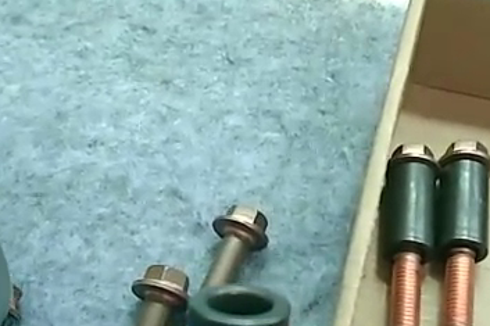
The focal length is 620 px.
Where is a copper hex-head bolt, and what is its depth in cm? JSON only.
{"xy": [467, 163], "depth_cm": 22.7}
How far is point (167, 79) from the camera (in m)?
0.271
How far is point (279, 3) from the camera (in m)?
0.300
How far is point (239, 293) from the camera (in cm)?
11.6
